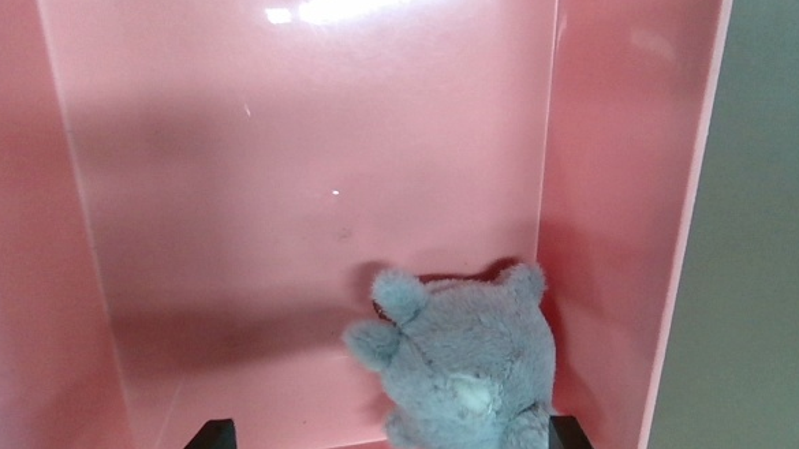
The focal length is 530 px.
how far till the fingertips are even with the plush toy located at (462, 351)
I'd say 7.1 cm.
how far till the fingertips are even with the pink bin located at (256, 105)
I'd say 8.1 cm.
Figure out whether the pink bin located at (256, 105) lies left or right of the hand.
Left, that's it.
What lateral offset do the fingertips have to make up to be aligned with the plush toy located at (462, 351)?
From here, 2.7 cm right.
